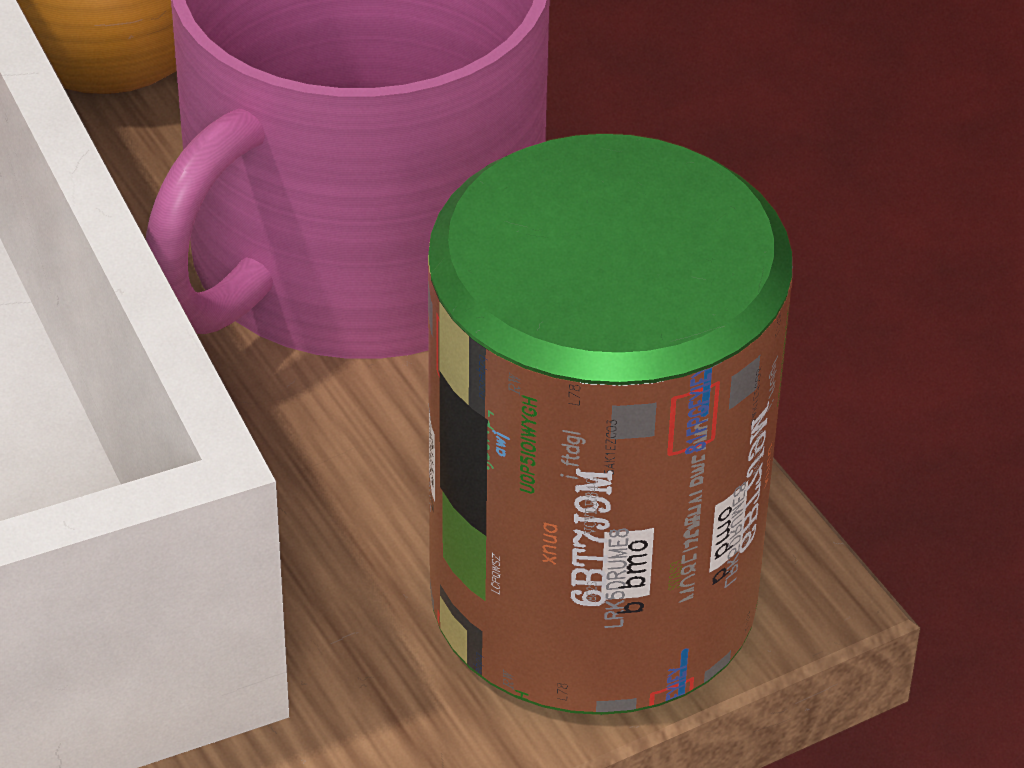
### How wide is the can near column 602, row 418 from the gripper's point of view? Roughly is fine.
~0.07 metres

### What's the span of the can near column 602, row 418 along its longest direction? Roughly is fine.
~0.13 metres

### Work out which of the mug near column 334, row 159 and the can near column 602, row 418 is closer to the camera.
the can

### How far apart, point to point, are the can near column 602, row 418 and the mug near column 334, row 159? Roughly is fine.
~0.13 metres

